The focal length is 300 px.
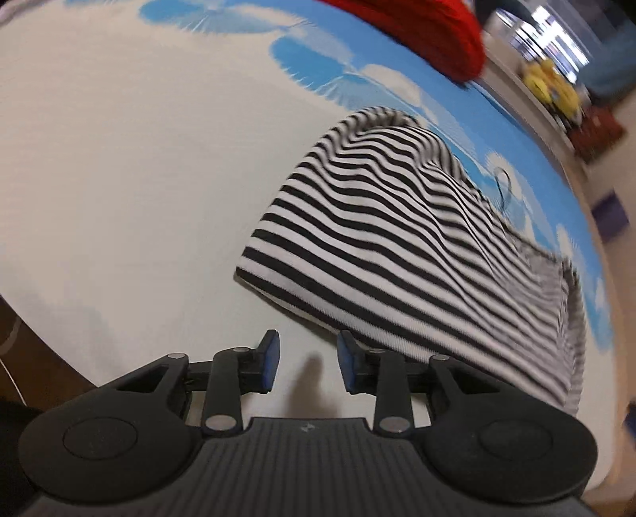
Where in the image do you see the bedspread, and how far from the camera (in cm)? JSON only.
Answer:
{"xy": [119, 179], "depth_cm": 17.1}

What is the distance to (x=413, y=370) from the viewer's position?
3.64 inches

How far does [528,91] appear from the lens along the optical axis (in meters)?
0.897

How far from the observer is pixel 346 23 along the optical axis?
0.498 metres

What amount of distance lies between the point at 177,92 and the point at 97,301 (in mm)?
205

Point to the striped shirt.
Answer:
(378, 239)

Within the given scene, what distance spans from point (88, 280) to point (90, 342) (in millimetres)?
37

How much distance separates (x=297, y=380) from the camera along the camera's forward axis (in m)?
0.159

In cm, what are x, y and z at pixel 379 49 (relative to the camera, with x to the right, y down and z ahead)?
(13.7, -45.2, 48.1)

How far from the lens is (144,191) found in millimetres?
176

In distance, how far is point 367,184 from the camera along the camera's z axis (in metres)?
0.223

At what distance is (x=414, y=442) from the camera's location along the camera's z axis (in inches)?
2.16

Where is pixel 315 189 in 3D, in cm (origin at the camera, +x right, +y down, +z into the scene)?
(0.1, -5.7, 21.0)

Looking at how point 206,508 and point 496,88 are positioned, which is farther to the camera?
point 496,88

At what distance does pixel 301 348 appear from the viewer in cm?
17.0

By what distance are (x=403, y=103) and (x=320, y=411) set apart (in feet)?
1.425

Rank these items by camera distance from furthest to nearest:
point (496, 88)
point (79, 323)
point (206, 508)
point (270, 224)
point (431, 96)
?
point (496, 88) > point (431, 96) > point (270, 224) > point (79, 323) > point (206, 508)

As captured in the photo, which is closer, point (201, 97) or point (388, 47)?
point (201, 97)

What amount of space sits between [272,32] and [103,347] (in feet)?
1.525
